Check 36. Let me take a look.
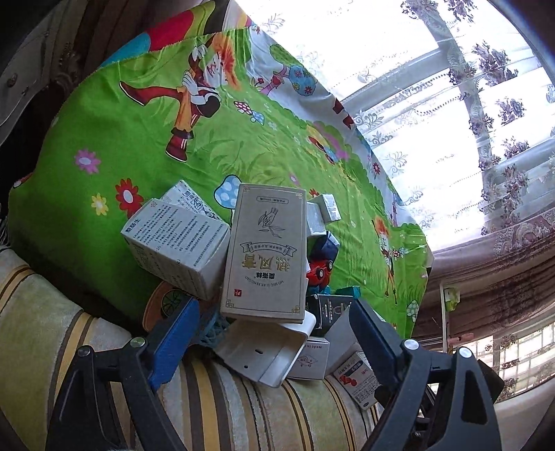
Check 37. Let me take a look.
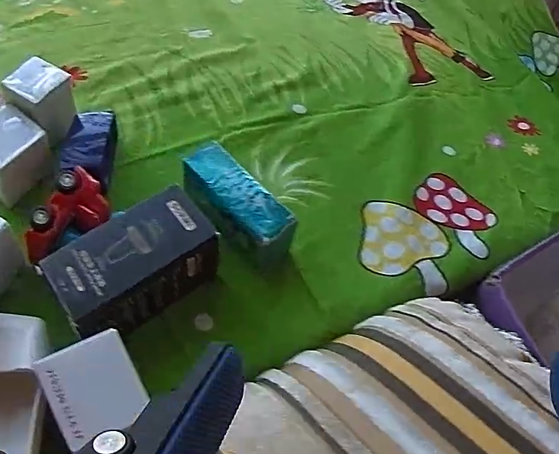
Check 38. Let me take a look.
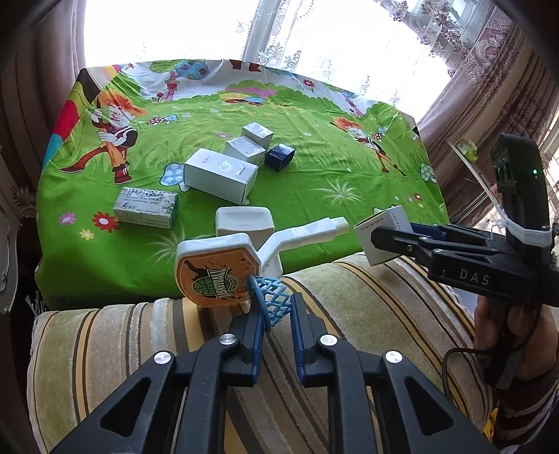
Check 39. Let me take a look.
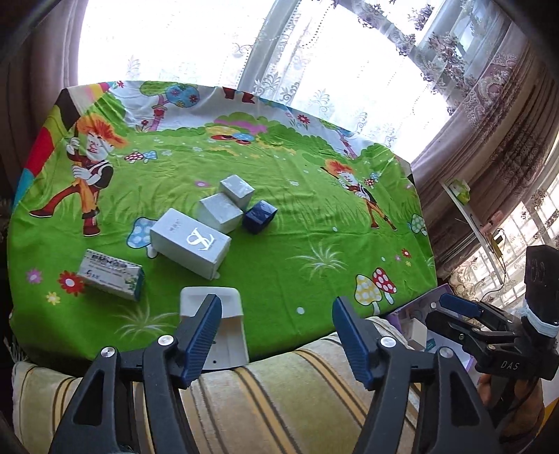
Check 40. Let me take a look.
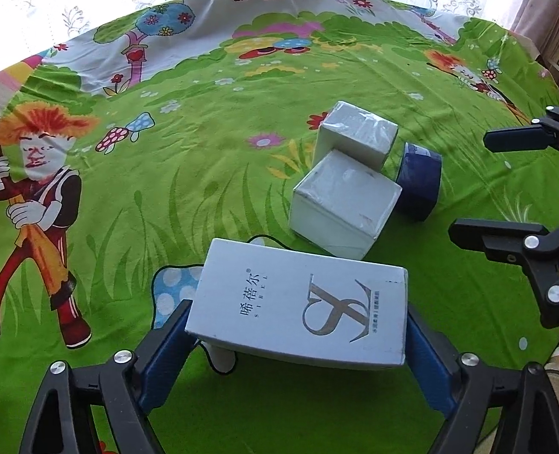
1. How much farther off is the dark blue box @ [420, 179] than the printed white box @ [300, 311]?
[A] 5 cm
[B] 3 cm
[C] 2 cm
A
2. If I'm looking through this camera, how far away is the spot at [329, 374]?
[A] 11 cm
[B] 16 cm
A
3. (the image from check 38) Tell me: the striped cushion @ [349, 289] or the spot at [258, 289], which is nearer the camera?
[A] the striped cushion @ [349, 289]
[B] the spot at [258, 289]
B
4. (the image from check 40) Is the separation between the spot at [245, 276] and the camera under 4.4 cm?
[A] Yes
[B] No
B
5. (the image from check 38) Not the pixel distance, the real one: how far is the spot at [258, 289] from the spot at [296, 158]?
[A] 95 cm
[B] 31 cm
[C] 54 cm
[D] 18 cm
B
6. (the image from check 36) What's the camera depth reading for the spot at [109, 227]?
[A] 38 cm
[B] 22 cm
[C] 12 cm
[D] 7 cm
C
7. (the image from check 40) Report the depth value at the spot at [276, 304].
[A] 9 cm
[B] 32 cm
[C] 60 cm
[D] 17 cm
A
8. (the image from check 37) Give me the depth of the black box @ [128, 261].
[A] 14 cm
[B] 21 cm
B
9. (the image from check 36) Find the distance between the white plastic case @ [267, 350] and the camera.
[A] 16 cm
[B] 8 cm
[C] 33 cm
A
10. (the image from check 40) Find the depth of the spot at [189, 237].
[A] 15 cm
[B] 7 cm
A
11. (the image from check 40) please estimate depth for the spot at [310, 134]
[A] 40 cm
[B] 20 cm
B
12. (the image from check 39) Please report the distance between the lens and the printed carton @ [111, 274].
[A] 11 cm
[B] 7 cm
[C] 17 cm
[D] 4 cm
C
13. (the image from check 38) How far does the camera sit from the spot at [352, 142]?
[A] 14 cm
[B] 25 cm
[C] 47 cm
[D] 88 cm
C
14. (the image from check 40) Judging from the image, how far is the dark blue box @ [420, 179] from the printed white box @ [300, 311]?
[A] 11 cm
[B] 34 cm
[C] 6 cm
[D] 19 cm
A
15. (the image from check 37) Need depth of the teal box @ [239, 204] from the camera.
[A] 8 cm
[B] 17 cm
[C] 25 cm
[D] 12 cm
C
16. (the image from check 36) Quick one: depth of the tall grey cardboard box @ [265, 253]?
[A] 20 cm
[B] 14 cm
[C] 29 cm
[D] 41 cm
B
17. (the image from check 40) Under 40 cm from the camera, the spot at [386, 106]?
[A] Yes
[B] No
A
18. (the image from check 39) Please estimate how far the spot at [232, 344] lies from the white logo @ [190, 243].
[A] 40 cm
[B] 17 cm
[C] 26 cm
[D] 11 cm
D
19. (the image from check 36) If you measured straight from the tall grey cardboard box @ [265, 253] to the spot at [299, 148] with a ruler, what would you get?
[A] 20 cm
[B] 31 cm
B
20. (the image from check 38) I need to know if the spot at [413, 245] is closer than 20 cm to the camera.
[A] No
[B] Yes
B
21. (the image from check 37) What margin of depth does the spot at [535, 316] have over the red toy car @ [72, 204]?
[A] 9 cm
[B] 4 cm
A
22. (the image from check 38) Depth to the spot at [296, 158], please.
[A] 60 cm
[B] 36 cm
B
